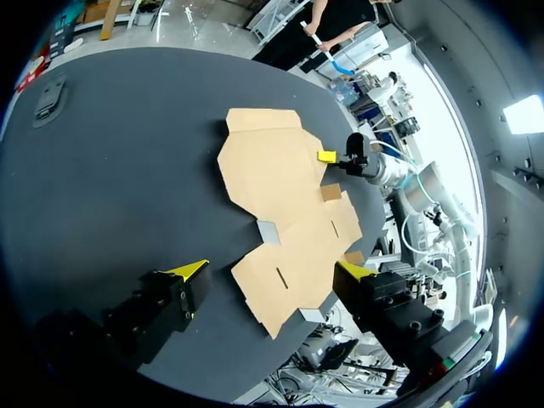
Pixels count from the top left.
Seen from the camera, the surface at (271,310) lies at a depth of 0.239 m.
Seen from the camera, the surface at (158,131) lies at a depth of 0.210 m.
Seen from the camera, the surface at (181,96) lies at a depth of 0.247 m.
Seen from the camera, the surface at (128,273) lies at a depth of 0.142 m.
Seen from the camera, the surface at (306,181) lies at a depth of 0.383 m.
